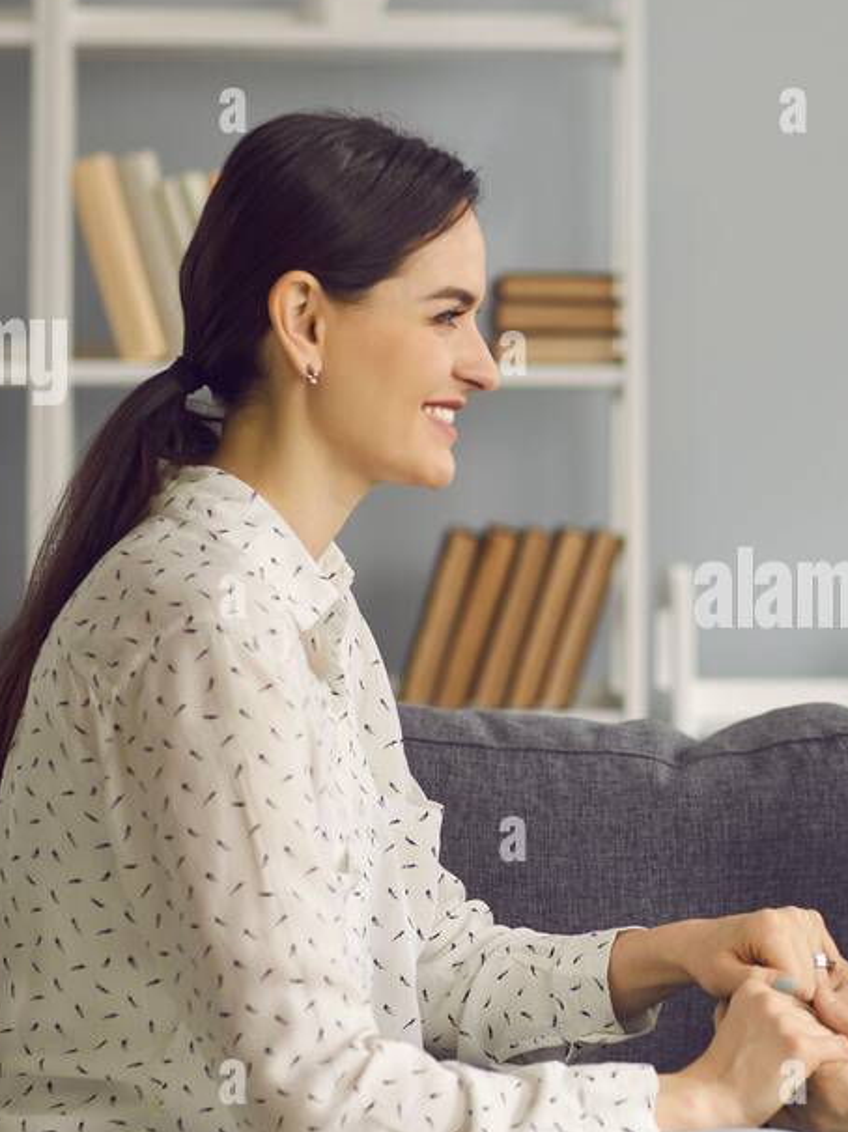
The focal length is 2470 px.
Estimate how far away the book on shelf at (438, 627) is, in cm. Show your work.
Opposite edges: (465, 528), (412, 705)
Actual size ≈ 27.2 cm
Size in pixels = √((465 − 412)² + (705 − 528)²) = 185 px
Distance = focal length × actual size ÷ size in pixels = 2470 × 27.2 ÷ 185 = 363.2 cm
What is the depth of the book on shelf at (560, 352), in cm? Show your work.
Opposite edges: (505, 349), (621, 355)
Actual size ≈ 17.2 cm
Size in pixels = √((621 − 505)² + (355 − 349)²) = 116 px
Distance = focal length × actual size ÷ size in pixels = 2470 × 17.2 ÷ 116 = 366.2 cm
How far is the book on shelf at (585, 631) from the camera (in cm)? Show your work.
Opposite edges: (611, 532), (554, 710)
Actual size ≈ 27.5 cm
Size in pixels = √((611 − 554)² + (710 − 532)²) = 187 px
Distance = focal length × actual size ÷ size in pixels = 2470 × 27.5 ÷ 187 = 363.2 cm
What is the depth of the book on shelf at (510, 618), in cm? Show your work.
Opposite edges: (541, 529), (484, 709)
Actual size ≈ 27.8 cm
Size in pixels = √((541 − 484)² + (709 − 529)²) = 189 px
Distance = focal length × actual size ÷ size in pixels = 2470 × 27.8 ÷ 189 = 363.3 cm
